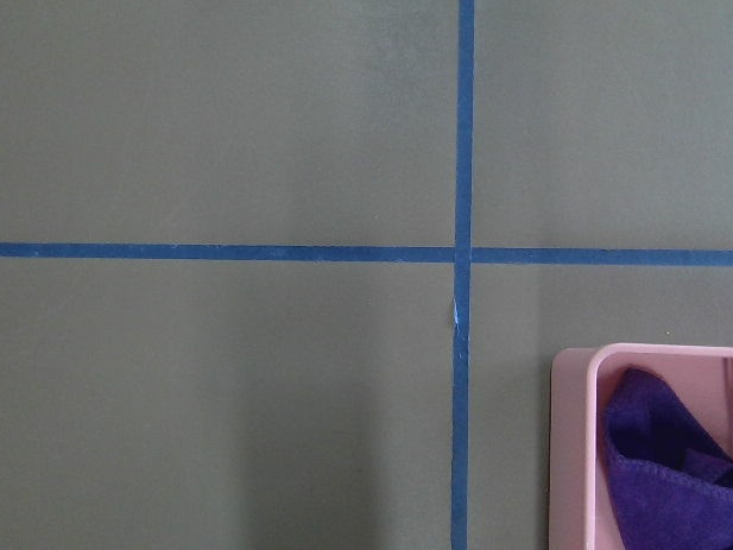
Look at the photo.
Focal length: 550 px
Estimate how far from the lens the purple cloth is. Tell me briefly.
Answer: The depth of the purple cloth is 28.8 cm.
